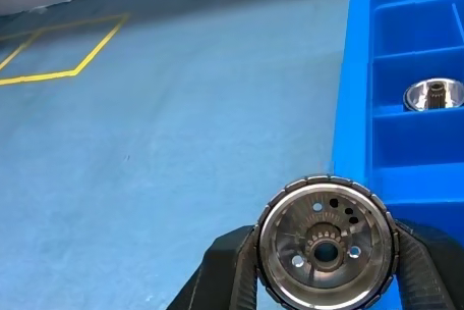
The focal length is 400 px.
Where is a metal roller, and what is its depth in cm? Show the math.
Pixel: (327, 230)
Edge pixels: (257, 247), (397, 247)
Size in pixels = 397 - 257 = 140 px
Physical size ≈ 3.6 cm
Distance = focal length × physical size / size in pixels = 400 × 3.6 / 140 = 10.3 cm
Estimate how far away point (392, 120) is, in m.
0.199
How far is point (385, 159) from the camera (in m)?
0.214
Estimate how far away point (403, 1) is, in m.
0.261
